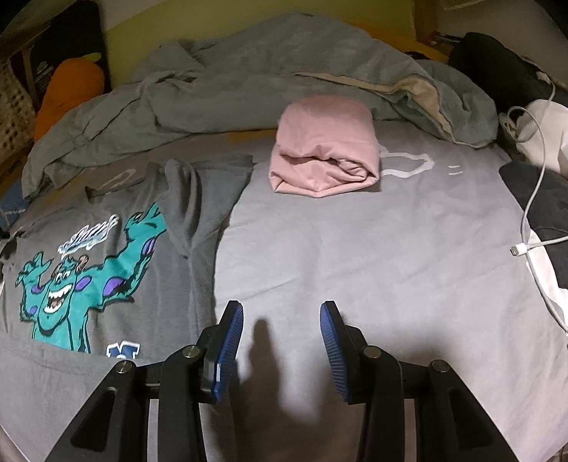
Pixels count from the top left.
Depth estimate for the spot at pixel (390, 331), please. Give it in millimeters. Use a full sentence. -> The camera sees the spot at pixel (390, 331) at a depth of 128 millimeters.
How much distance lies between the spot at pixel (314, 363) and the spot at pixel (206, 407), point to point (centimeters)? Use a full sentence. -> distance from the spot at pixel (314, 363) to the spot at pixel (206, 407) is roughly 7.0 centimeters
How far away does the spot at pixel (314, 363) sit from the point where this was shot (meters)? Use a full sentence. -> The spot at pixel (314, 363) is at a depth of 0.122 meters.
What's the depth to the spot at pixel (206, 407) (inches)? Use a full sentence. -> From the lens, the spot at pixel (206, 407) is about 4.0 inches away.
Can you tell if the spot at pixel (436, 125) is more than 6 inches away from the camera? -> yes
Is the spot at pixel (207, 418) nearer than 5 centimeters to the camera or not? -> no
